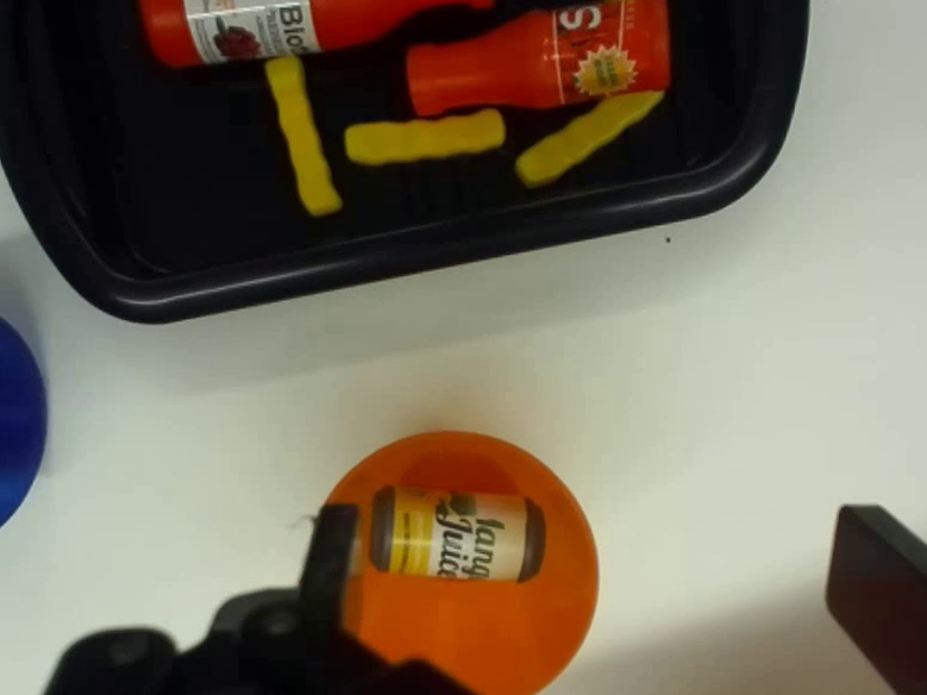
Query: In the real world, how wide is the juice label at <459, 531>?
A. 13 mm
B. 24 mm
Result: B. 24 mm
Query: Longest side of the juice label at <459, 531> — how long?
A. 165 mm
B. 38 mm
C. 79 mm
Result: B. 38 mm
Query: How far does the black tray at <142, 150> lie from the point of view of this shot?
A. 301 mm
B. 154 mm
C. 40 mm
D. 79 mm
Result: A. 301 mm
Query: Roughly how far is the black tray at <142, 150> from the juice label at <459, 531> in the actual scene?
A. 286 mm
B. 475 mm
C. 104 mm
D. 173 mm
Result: D. 173 mm
